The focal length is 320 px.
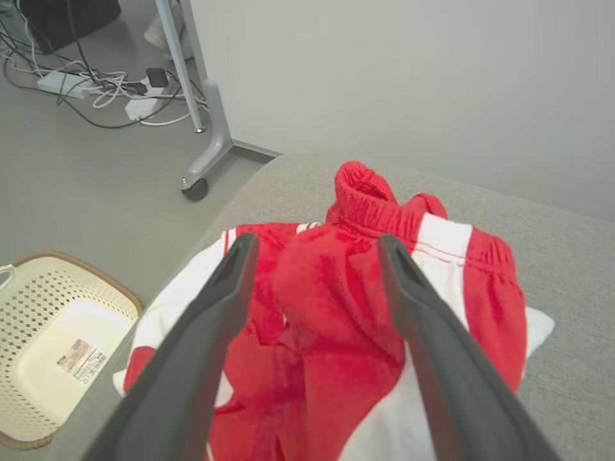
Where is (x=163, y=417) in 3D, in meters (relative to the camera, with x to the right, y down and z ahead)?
(-0.025, 0.033, 0.057)

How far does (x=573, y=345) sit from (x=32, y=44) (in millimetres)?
2015

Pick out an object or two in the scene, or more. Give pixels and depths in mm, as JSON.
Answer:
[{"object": "t-shirt", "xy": [173, 301], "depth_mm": 257}, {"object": "shorts", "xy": [404, 223], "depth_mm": 129}]

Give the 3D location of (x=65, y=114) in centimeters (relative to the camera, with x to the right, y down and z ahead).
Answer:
(-89.4, -43.0, 117.2)

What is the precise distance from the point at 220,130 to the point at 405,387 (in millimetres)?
857

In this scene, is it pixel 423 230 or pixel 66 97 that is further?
pixel 66 97

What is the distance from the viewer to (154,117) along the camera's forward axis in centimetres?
111.7

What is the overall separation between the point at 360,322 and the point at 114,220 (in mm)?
912

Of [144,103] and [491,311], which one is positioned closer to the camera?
[491,311]

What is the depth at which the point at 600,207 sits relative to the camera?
551mm

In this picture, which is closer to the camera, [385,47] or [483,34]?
[483,34]

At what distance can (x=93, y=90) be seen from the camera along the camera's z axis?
1.22 meters

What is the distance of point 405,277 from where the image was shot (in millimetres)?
83

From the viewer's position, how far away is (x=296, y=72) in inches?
24.88

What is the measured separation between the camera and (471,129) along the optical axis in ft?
1.83

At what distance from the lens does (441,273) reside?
0.12 metres

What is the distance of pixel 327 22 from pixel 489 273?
1.853 feet

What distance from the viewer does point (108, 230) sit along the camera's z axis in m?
0.84
